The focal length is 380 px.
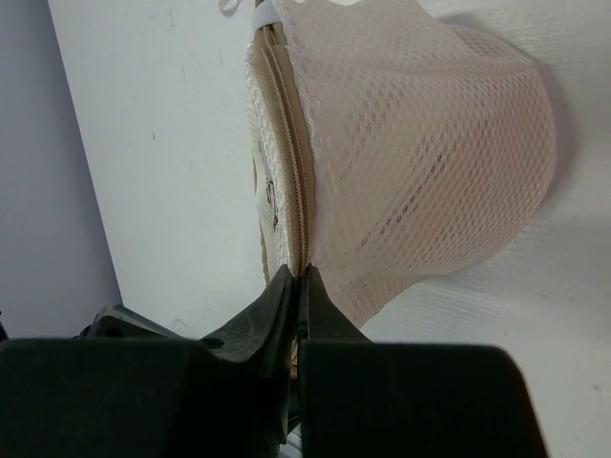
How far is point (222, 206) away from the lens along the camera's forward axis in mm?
429

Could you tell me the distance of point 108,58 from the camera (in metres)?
0.49

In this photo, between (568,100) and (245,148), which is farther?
(245,148)

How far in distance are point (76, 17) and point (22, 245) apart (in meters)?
0.36

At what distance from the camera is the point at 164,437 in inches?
1.16

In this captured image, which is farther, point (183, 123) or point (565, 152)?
point (183, 123)

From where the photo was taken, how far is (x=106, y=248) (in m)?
0.70

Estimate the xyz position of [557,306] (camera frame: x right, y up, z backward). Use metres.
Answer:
(0.161, -0.053, -0.245)

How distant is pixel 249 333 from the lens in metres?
0.08

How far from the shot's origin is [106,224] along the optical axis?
0.65 metres

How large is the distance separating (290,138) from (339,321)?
0.07 m

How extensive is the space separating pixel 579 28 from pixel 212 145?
1.086 feet

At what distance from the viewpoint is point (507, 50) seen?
21.4 cm

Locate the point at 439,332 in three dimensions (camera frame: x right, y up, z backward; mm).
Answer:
(103, -86, -304)

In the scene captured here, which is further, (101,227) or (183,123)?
(101,227)

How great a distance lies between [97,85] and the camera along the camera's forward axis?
529 mm

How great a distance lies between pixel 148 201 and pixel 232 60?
265mm

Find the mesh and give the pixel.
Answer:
(430,143)
